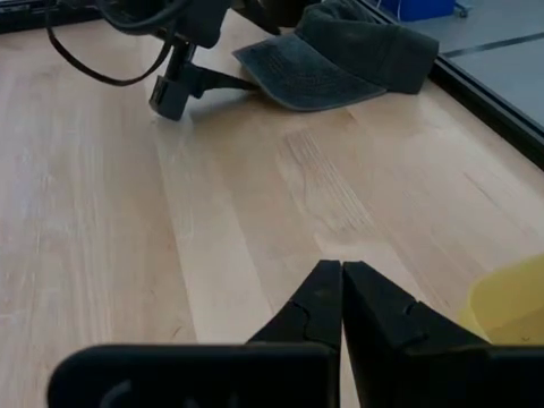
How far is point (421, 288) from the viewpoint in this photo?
0.229 metres

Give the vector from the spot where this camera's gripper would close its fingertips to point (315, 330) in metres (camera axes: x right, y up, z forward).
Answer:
(-0.013, -0.002, -0.045)

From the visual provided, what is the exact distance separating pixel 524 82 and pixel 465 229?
7.194 ft

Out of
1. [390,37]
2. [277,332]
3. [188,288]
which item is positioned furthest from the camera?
[390,37]

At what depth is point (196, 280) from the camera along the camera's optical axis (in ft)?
0.817

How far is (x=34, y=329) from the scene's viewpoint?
9.29 inches

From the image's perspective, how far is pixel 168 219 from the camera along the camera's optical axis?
28.9 cm

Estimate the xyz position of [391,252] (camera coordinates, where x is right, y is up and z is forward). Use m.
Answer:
(0.083, -0.034, 0.250)

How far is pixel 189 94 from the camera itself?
35.2cm

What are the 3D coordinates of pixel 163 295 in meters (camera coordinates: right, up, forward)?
(-0.069, -0.059, 0.244)

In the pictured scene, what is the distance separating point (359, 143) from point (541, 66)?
2370 mm

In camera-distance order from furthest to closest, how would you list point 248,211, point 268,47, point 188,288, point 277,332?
point 268,47, point 248,211, point 188,288, point 277,332

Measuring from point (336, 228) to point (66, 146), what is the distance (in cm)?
26.7

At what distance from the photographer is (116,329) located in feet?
0.759

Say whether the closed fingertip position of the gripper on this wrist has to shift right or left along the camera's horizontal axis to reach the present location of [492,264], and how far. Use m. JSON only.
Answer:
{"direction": "right", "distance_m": 0.128}

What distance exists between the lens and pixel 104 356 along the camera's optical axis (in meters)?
0.037

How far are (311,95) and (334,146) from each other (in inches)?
2.77

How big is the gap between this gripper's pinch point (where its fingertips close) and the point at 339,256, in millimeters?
148

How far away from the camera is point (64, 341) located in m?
0.229

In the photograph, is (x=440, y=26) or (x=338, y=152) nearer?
(x=338, y=152)

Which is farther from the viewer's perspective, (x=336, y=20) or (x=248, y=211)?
(x=336, y=20)

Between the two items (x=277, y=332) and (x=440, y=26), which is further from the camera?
(x=440, y=26)

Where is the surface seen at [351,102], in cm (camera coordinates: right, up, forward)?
(8.3, 10.5, 37.6)

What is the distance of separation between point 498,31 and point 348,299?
9.735 feet

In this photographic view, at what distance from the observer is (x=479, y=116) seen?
0.342m

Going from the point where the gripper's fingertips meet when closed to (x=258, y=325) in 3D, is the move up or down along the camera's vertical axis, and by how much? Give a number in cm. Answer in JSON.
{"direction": "down", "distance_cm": 5.4}

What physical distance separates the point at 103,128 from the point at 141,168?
0.082m
